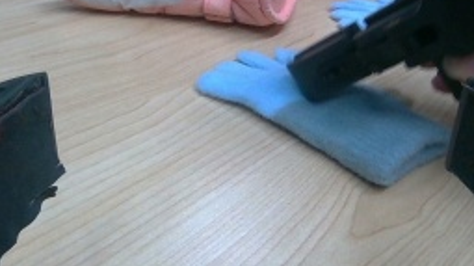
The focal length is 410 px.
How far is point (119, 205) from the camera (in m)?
0.168
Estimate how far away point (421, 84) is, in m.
0.263
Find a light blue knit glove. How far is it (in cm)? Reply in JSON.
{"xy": [359, 127], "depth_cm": 19.8}
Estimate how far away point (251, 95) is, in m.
0.228
